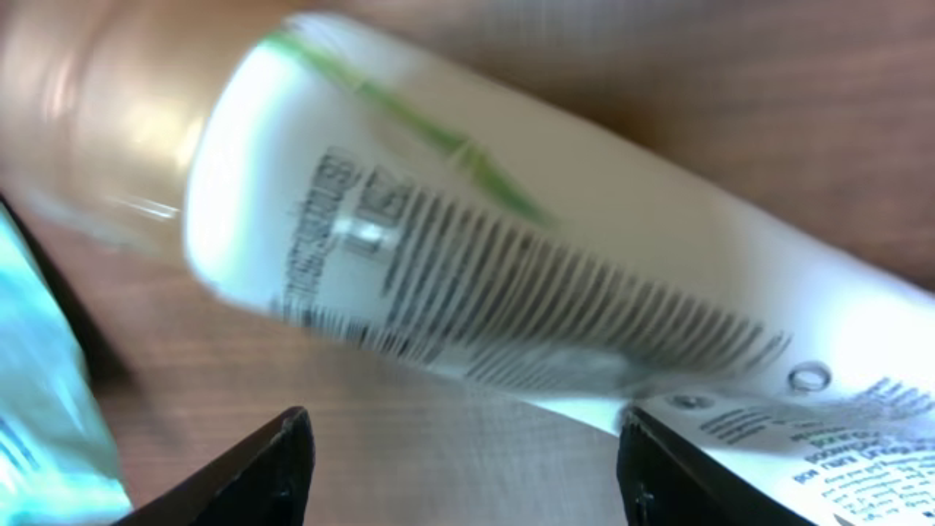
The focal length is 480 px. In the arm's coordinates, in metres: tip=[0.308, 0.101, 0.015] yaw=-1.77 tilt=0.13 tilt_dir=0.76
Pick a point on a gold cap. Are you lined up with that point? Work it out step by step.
Gold cap: pixel (119, 66)
Spot straight below the gripper: (473, 365)
Offset right in the image ≈ -0.078 m
Offset up in the image ≈ 0.069 m
Image right, in the arm's axes = (cos(yaw), sin(yaw)) = (cos(-1.77), sin(-1.77)) = (-0.198, -0.980)
Image up, in the arm's axes = (-sin(yaw), cos(yaw)) = (0.980, -0.198)
Move = offset right * image right + offset up * image up = -0.078 * (-0.198, -0.980) + 0.069 * (0.980, -0.198) = (0.083, 0.063) m
Target = tip + move = (0.308, 0.101) + (0.083, 0.063) = (0.391, 0.164) m
Distance to move = sqrt(0.083^2 + 0.063^2) = 0.104 m
Lined up (within 0.02 m)? 0.104 >= 0.02, so no
